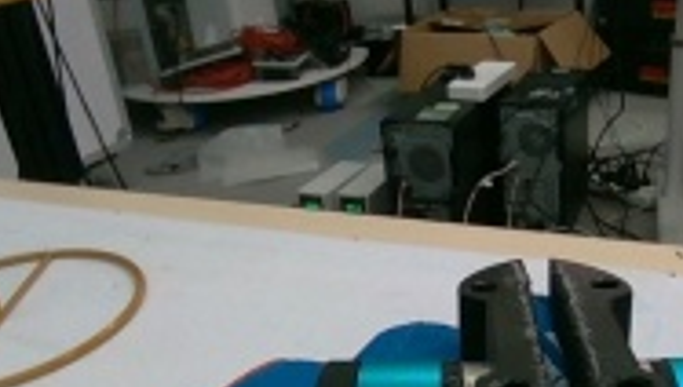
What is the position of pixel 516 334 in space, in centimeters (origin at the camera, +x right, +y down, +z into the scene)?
(2.1, 1.7, 9.4)

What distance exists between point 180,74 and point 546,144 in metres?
1.709

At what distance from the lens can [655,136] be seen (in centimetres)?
248.6

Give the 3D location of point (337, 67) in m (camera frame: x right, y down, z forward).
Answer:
(0.001, -0.475, 3.158)

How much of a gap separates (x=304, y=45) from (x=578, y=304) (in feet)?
10.163

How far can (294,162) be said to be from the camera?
2611 mm

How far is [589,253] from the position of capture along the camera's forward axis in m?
0.472

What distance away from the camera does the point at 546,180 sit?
179.6 cm

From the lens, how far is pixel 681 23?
1680mm

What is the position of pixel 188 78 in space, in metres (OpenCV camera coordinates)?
(-0.545, -0.412, 3.097)

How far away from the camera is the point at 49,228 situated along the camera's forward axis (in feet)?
2.013

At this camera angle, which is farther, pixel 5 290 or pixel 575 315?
pixel 5 290

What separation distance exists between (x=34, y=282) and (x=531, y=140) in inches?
55.61

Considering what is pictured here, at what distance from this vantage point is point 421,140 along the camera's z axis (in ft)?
5.491

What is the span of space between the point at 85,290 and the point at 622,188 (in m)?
1.777

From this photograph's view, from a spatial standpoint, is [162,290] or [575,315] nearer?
[575,315]

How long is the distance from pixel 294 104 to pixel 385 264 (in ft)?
9.110

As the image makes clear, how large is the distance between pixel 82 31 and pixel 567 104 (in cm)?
149.0

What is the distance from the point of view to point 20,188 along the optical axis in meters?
0.722

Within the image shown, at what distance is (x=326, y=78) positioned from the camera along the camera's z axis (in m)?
3.044
